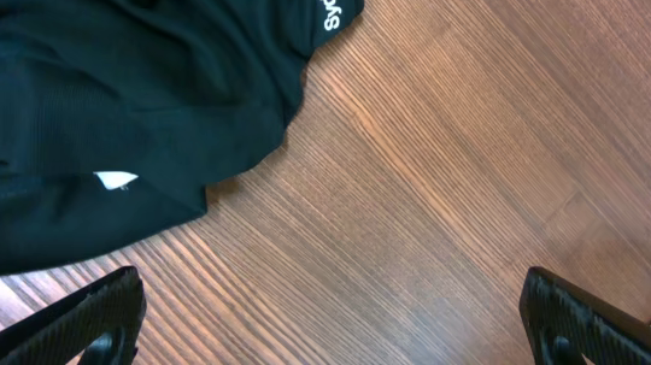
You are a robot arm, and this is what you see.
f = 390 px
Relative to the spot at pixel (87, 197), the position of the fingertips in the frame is lower.
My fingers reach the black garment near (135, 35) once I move 96 millimeters left, 39 millimeters up and 121 millimeters forward.
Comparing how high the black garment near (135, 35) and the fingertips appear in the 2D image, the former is higher.
